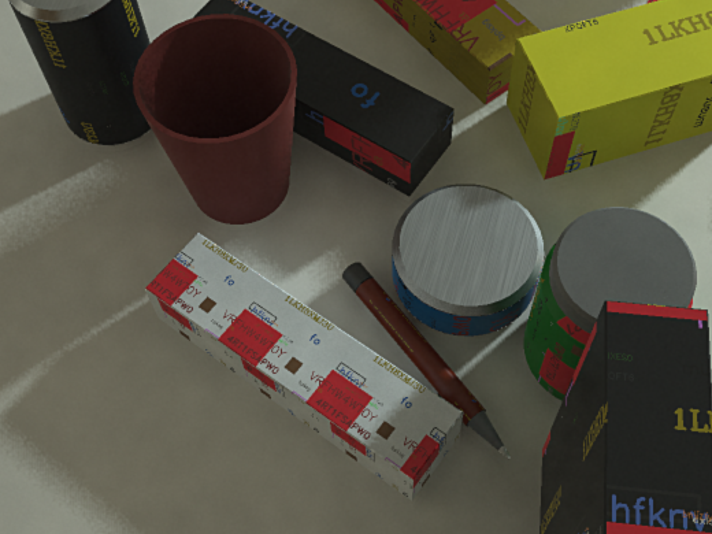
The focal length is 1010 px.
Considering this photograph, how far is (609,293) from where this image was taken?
47.0 centimetres

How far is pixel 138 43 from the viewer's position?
587 mm

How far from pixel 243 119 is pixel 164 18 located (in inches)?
4.89

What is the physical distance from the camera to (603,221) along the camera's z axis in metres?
0.489

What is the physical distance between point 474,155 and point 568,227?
154 millimetres

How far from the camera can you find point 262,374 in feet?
1.731

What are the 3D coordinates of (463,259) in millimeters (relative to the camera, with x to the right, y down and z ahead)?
(59, -4, 556)

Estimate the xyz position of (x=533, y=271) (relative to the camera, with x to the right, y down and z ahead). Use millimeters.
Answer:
(97, 3, 552)

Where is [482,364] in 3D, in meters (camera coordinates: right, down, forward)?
(0.071, 0.055, 0.564)

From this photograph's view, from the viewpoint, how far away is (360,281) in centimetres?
57.6

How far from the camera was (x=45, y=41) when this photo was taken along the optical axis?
1.819ft

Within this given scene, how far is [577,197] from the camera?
0.614m

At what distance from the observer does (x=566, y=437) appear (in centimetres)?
45.2

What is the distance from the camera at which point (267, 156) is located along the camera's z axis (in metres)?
0.549
